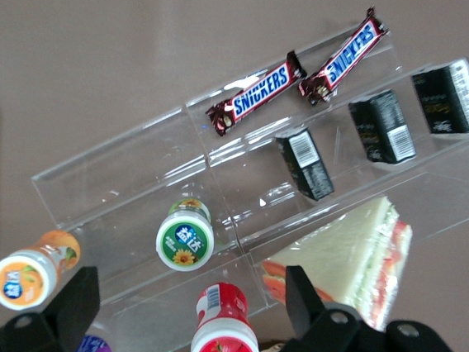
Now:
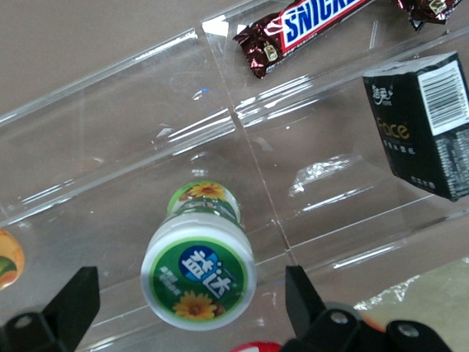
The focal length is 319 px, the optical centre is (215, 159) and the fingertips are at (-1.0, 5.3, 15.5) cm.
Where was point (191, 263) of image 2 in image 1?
[181, 234]
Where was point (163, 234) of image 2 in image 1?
[166, 221]
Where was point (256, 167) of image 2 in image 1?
[221, 191]
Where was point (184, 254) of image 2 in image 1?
[177, 229]
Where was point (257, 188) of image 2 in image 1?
[220, 202]
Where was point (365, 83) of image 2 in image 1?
[275, 140]
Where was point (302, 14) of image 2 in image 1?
[243, 99]
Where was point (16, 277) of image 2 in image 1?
[76, 261]
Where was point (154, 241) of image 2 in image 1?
[162, 225]
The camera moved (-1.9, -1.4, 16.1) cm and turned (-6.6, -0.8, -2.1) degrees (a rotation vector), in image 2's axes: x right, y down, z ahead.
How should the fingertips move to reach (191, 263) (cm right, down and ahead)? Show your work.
In image 1: (181, 234)
Lens distortion: small
Without the rotation = (181, 234) rotated by (6.6, 0.8, 2.1) degrees = (184, 195)
Shift in y = 195 - 263 = -68 px
Pixels from centre = 195 - 159 = 36 px
Depth = (focal length · move down - pixels from centre · move ahead) / shift = (319 · (-1.4) - 36 · 16.1) / (-68) = (-446.6 - 579.6) / (-68) = -1026.2 / (-68) = 15.1 cm
Right of the camera = (x - centre x) · depth / focal length = (191 - 215) · 15.1 / 319 = -1.1 cm
Down from the camera = (y - centre y) · depth / focal length = (263 - 159) · 15.1 / 319 = 4.9 cm
Offset = (right, down, depth) - fingertips = (-1.1, 4.9, 15.1) - (-1.0, 5.3, 15.5) = (-0.1, -0.4, -0.4) cm
Would the fingertips close on that exact spot? yes
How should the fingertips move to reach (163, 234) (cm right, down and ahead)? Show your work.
In image 1: (166, 221)
Lens distortion: small
Without the rotation = (166, 221) rotated by (6.6, 0.8, 2.1) degrees = (170, 182)
Shift in y = 182 - 234 = -52 px
Pixels from centre = 182 - 159 = 23 px
Depth = (focal length · move down - pixels from centre · move ahead) / shift = (319 · (-1.4) - 23 · 16.1) / (-52) = (-446.6 - 370.3) / (-52) = -816.9 / (-52) = 15.7 cm
Right of the camera = (x - centre x) · depth / focal length = (163 - 215) · 15.7 / 319 = -2.6 cm
Down from the camera = (y - centre y) · depth / focal length = (234 - 159) · 15.7 / 319 = 3.7 cm
Offset = (right, down, depth) - fingertips = (-2.6, 3.7, 15.7) - (-1.0, 5.3, 15.5) = (-1.6, -1.6, 0.2) cm
Would the fingertips close on that exact spot? maybe
